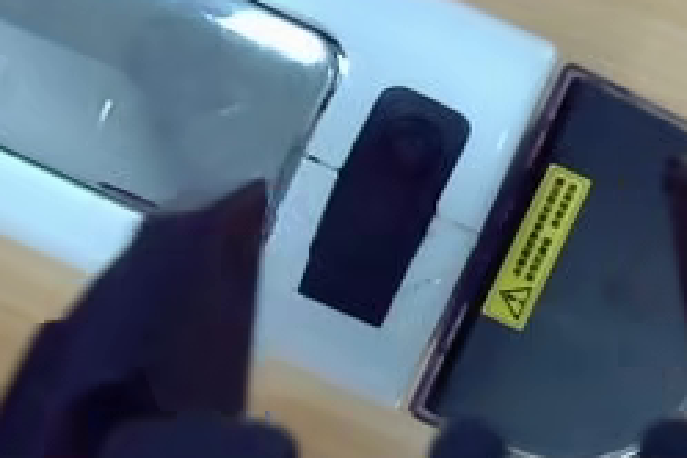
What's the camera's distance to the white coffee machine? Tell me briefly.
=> Maybe 169 mm.
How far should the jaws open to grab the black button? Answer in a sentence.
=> My estimate is 21 mm.
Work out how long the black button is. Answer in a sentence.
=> It's about 48 mm long.
